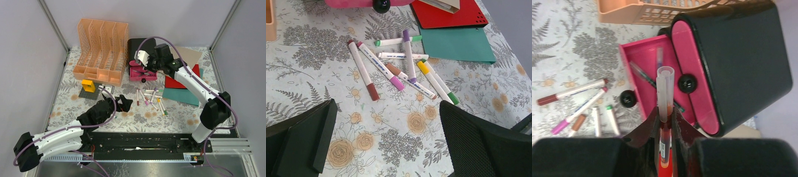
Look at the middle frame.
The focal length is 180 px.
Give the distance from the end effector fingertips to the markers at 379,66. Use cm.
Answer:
19.6
